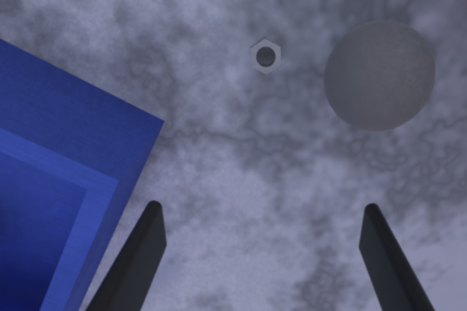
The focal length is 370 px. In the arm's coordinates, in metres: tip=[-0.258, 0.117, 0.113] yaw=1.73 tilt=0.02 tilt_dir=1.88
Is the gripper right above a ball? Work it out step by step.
Ball: at (379, 76)
Where the gripper would land: (261, 148)
Offset right in the picture ~ 0.041 m
Offset up in the picture ~ 0.042 m
Picture right, in the arm's axes = (cos(yaw), sin(yaw)) = (cos(1.73), sin(1.73)) = (-0.159, 0.987)
Picture up, in the arm's axes = (-sin(yaw), cos(yaw)) = (-0.987, -0.159)
Move = offset right * picture right + offset up * picture up = 0.041 * (-0.159, 0.987) + 0.042 * (-0.987, -0.159) = (-0.048, 0.034) m
Target = tip + move = (-0.258, 0.117) + (-0.048, 0.034) = (-0.306, 0.151) m
Length of the move = sqrt((-0.048)**2 + 0.034**2) = 0.059 m
Lined up (within 0.02 m)? 0.059 >= 0.02, so no
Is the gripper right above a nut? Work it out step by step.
Nut: at (270, 66)
Where the gripper would land: (261, 148)
Offset right in the picture ~ 0.004 m
Offset up in the picture ~ 0.040 m
Picture right, in the arm's axes = (cos(yaw), sin(yaw)) = (cos(1.73), sin(1.73)) = (-0.159, 0.987)
Picture up, in the arm's axes = (-sin(yaw), cos(yaw)) = (-0.987, -0.159)
Move = offset right * picture right + offset up * picture up = 0.004 * (-0.159, 0.987) + 0.040 * (-0.987, -0.159) = (-0.040, -0.002) m
Target = tip + move = (-0.258, 0.117) + (-0.040, -0.002) = (-0.298, 0.115) m
Length of the move = sqrt((-0.040)**2 + (-0.002)**2) = 0.040 m
Lined up (within 0.02 m)? 0.040 >= 0.02, so no
